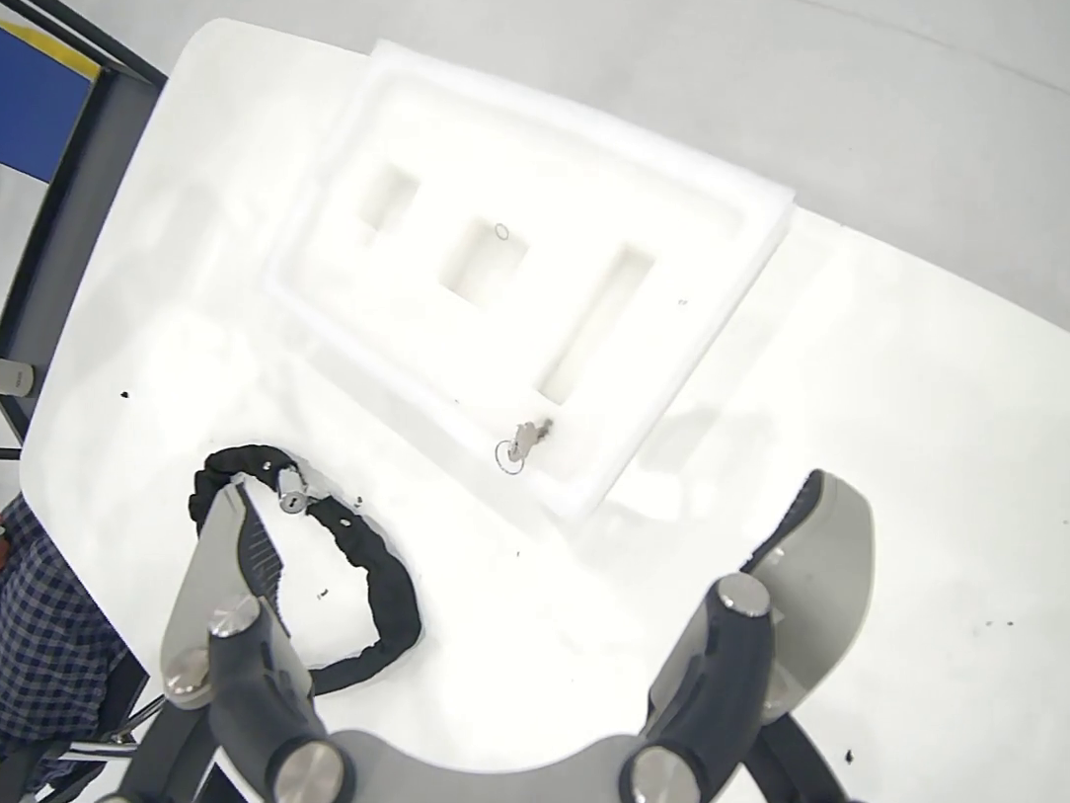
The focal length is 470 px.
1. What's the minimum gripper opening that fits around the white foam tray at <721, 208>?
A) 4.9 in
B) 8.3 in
B
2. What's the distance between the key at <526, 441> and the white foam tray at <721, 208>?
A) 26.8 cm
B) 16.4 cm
B
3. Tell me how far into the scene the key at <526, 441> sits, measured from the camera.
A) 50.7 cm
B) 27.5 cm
B
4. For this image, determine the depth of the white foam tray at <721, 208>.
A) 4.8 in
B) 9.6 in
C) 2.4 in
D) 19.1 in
B
